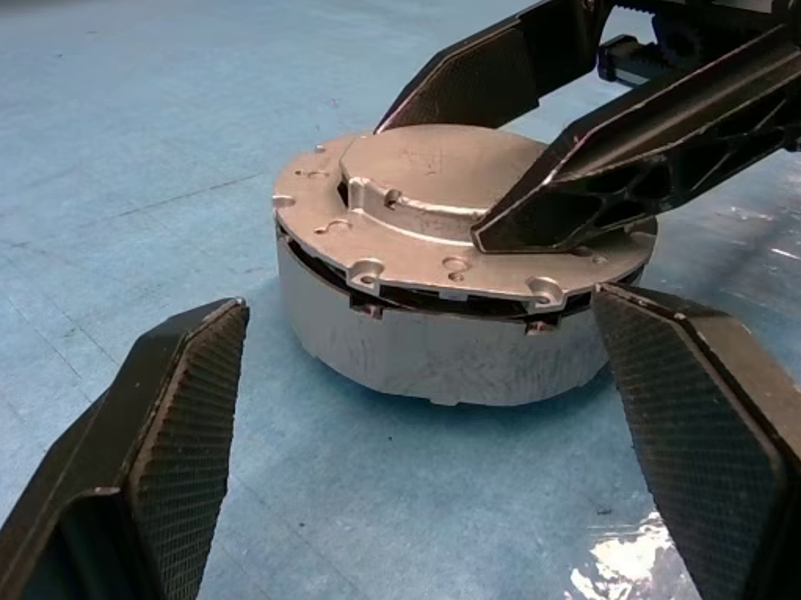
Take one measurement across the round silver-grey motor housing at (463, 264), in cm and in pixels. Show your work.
True size ≈ 7.8 cm
Endpoints: (277, 259), (641, 270)
Apparent size = √((641 - 277)² + (270 - 259)²) = 364 px
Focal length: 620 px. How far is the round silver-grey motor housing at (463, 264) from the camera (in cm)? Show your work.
Depth = focal length × true size / apparent size = 620 × 7.8 / 364 = 13.3 cm
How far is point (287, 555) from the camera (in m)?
0.116
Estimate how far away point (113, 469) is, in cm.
6.3
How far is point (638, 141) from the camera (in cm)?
11.8
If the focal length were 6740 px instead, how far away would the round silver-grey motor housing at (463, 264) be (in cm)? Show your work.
Depth = focal length × true size / apparent size = 6740 × 7.8 / 364 = 144.4 cm
